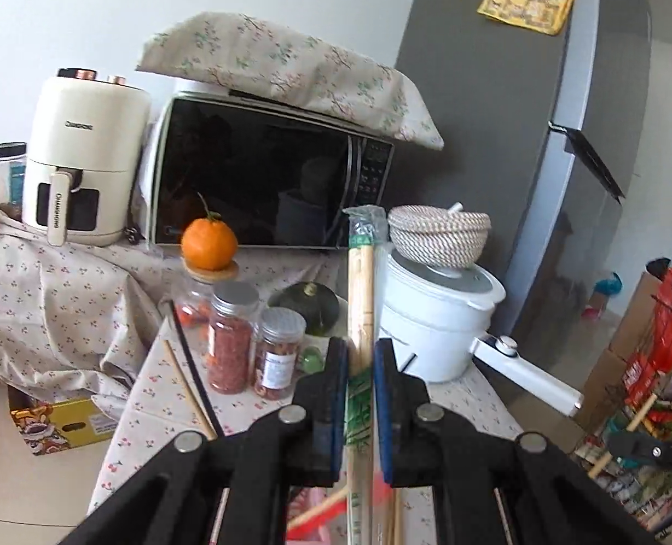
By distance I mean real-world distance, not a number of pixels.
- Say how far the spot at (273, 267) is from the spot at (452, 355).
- 391 mm.
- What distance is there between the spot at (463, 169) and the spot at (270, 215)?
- 458 mm.
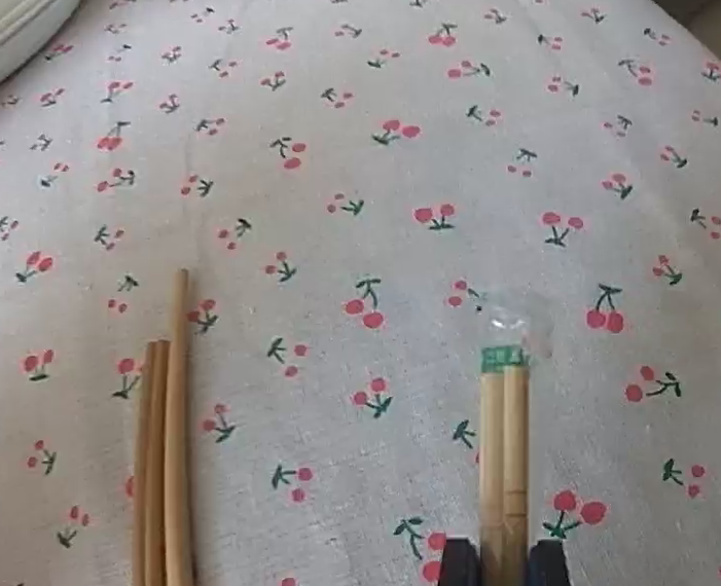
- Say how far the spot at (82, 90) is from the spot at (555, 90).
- 223 mm.
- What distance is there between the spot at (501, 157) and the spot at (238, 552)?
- 162 mm.
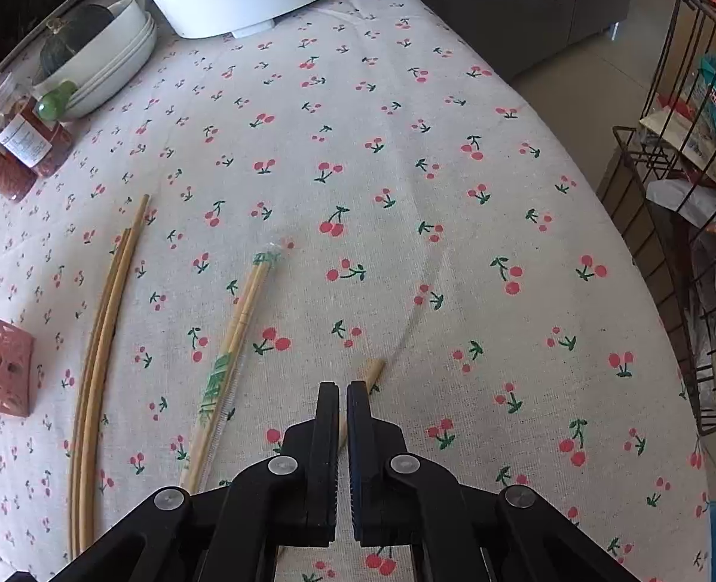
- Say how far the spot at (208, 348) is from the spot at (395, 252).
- 102 mm.
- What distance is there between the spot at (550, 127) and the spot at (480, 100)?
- 469 mm.
